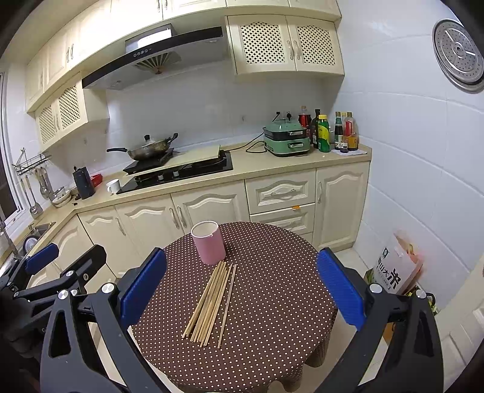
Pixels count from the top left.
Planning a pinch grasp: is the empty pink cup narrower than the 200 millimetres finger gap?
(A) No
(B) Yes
(B) Yes
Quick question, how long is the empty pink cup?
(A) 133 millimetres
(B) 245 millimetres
(A) 133 millimetres
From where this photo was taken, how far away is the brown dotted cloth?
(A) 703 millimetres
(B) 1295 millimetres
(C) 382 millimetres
(C) 382 millimetres
